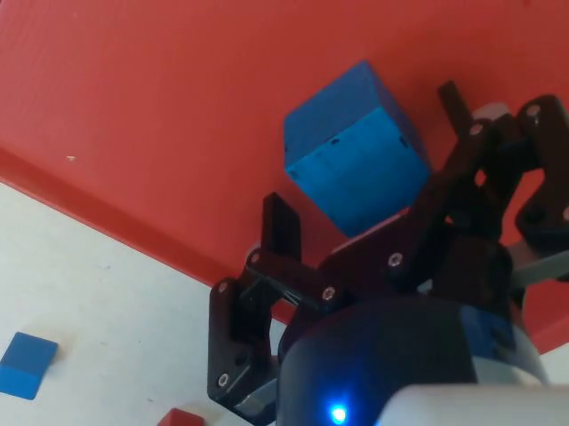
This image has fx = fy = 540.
1. Which is the more distant of the surface at [182, 389] and the surface at [511, 26]?
the surface at [182, 389]
2. which of the surface at [124, 27] and the surface at [94, 261] does the camera see from farther away
the surface at [94, 261]
3. Estimate depth: the surface at [346, 163].
22.6 cm
4. If I'm looking through this camera, how far away is the surface at [136, 264]?
33.4 cm
5. i need the depth for the surface at [61, 36]
24.6 cm
6. Say how far the surface at [182, 389] is from the surface at [511, 26].
32.7 cm
7. Please compute the straight-line distance between the surface at [346, 163] and the surface at [136, 264].
16.8 cm
